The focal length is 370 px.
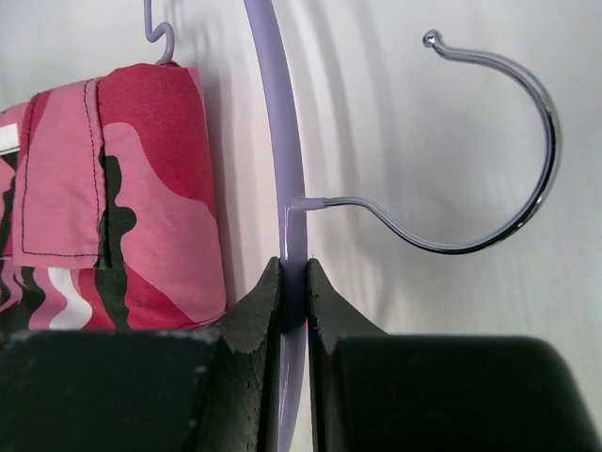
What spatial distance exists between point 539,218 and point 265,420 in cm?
11.7

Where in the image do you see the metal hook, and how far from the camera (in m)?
(519, 221), 0.135 m

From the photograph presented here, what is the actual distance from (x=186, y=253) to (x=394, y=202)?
0.334 ft

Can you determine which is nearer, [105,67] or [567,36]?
[567,36]

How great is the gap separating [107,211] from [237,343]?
0.473ft

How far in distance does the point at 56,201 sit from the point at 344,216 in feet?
0.50

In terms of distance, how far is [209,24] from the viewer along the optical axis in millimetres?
213

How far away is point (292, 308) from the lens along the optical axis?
0.12 m

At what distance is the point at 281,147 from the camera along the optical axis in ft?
0.41

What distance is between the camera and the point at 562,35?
0.12 metres

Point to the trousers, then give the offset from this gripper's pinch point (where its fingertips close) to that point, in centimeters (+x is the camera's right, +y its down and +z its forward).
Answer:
(142, 208), offset (-7.4, -2.6, 2.7)

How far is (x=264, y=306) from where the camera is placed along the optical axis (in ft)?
0.32

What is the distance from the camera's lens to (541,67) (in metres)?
0.13

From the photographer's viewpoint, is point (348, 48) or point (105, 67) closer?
point (348, 48)

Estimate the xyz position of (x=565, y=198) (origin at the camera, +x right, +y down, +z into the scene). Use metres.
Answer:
(0.091, -0.009, 0.126)

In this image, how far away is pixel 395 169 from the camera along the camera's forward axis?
15.9 cm

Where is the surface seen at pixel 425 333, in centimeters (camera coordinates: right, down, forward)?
(5.3, 4.6, 15.7)

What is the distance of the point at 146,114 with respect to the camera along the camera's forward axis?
17.6 cm

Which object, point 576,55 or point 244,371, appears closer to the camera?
point 244,371
